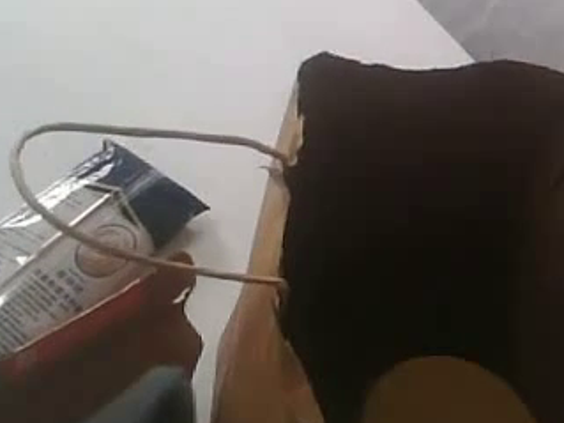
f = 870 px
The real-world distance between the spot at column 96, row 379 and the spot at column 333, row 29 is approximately 20.1 inches.
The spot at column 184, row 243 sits 25.6 inches from the camera.
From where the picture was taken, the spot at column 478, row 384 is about 16.9 inches away.
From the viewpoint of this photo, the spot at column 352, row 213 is 18.7 inches away.
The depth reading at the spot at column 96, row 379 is 16.6 inches.
